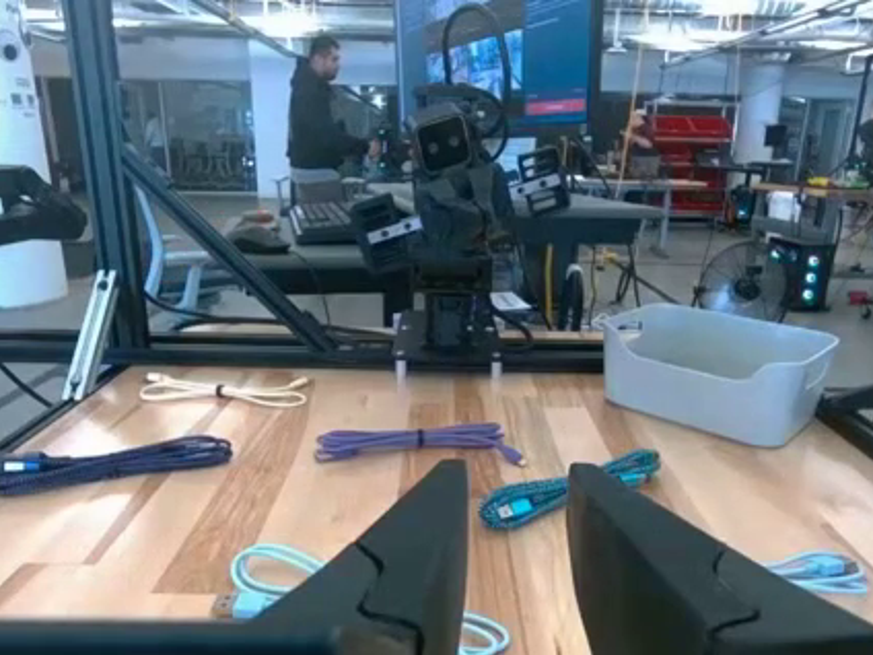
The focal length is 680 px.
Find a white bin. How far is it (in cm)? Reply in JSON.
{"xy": [690, 347], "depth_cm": 74.2}
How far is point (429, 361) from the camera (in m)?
0.752
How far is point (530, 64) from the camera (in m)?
1.056
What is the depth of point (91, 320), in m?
0.693
